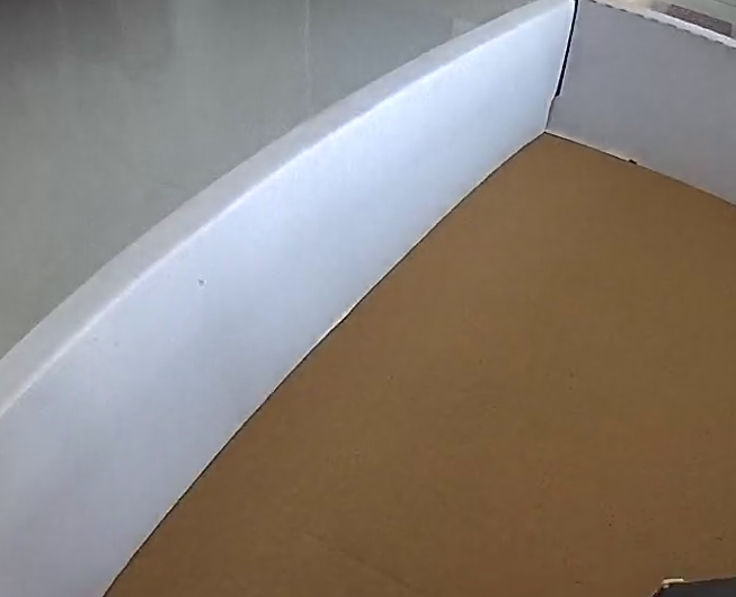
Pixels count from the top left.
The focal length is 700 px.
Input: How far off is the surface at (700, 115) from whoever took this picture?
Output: Roughly 13.9 inches.
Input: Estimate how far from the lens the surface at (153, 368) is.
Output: 8.4 inches or so.
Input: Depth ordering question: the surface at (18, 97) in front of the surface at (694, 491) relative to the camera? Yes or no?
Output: no
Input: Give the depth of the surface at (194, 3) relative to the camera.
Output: Maybe 96.2 inches.
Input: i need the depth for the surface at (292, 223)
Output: Approximately 9.9 inches.
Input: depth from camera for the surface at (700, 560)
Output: It's roughly 8.4 inches from the lens.
